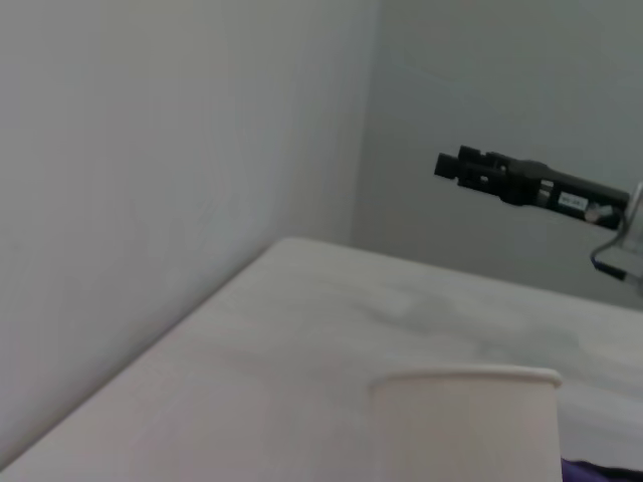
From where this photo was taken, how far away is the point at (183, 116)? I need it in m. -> 0.517
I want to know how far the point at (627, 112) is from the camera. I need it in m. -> 0.929
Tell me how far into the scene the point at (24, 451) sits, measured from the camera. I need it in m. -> 0.426
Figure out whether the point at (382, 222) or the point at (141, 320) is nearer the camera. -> point at (141, 320)
